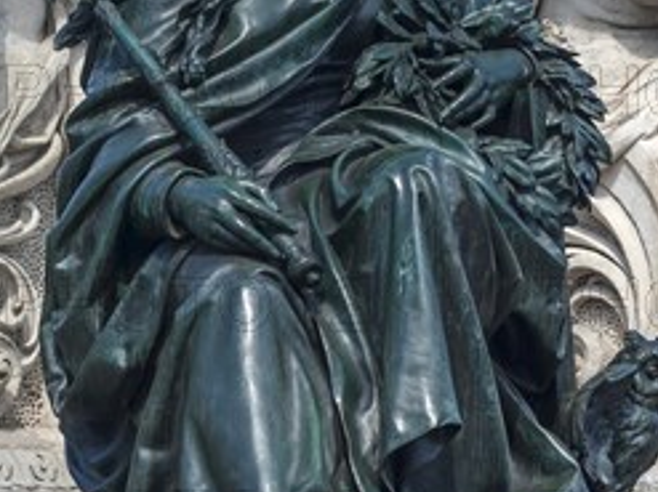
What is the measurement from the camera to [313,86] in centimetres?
1392

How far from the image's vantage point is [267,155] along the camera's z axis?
13880mm

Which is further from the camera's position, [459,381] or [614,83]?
[614,83]

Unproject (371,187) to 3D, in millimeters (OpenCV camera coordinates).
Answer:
(104, -144, 13330)

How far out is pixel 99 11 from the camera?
13784mm

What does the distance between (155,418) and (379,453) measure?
1.83 feet

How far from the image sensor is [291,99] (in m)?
13.9

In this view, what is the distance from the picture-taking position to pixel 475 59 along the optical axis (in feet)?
45.5

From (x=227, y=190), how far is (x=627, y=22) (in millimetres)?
5095

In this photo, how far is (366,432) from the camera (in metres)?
13.1

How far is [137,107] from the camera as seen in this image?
539 inches

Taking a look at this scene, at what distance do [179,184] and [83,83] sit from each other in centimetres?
81

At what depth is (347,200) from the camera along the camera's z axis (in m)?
13.4

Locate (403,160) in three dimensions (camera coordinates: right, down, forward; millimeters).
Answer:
(184, -210, 13384)

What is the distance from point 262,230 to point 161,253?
304 millimetres

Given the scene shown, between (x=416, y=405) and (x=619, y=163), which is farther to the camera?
(x=619, y=163)

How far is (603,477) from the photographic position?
15.4 meters

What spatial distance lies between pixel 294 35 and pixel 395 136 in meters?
0.43

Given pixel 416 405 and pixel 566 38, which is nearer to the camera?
pixel 416 405

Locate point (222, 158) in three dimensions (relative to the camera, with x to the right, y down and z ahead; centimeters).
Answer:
(-26, -22, 1341)

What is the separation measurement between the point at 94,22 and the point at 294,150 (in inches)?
24.5
